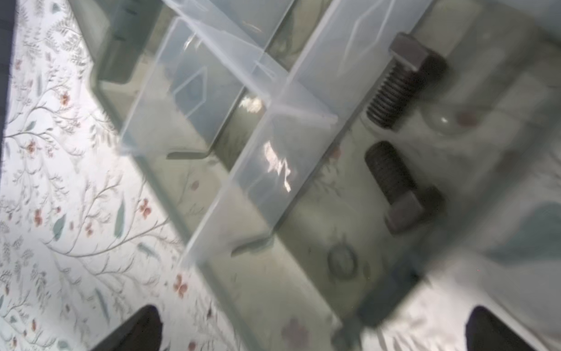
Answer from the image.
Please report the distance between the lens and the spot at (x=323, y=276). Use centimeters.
Approximately 15.5 centimeters.
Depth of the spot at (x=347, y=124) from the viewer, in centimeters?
Approximately 14.4 centimeters.
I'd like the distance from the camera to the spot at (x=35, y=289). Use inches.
Approximately 14.4 inches.
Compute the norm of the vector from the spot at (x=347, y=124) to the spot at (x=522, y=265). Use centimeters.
Approximately 8.7 centimeters.
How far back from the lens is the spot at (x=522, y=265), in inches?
Approximately 4.2 inches.
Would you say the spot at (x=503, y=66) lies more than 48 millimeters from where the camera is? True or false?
True.
